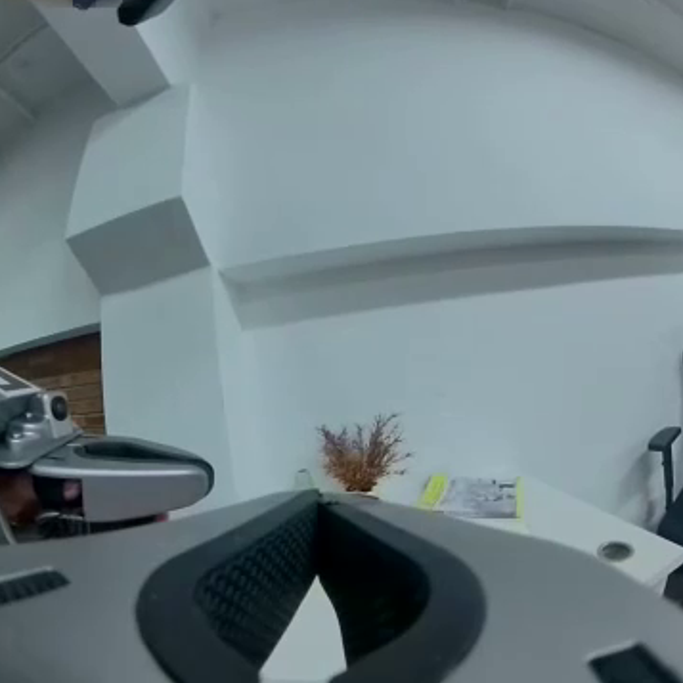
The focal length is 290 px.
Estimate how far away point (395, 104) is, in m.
0.778
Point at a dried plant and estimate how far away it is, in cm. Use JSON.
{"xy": [358, 458], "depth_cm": 68.7}
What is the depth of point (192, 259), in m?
0.724
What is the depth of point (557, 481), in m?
0.756
